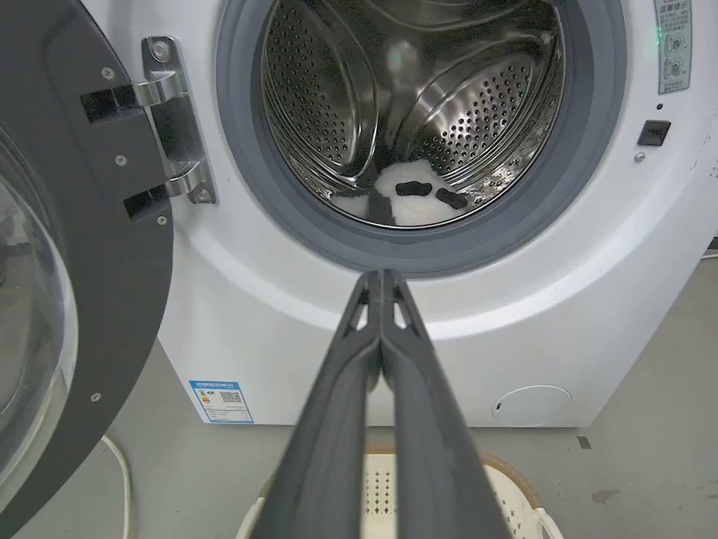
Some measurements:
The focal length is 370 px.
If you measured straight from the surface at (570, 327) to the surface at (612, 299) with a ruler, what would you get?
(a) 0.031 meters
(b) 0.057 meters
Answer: (b) 0.057 meters
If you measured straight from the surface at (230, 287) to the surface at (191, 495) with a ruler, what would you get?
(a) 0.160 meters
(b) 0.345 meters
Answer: (b) 0.345 meters
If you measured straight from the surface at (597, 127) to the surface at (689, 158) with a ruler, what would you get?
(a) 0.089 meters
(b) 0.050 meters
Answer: (a) 0.089 meters
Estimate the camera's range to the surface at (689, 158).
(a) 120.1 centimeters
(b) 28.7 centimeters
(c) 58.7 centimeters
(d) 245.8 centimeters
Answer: (b) 28.7 centimeters
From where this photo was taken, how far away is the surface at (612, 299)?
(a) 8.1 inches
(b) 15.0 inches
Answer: (b) 15.0 inches
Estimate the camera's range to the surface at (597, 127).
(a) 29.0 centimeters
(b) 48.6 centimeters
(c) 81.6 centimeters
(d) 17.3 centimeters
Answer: (a) 29.0 centimeters
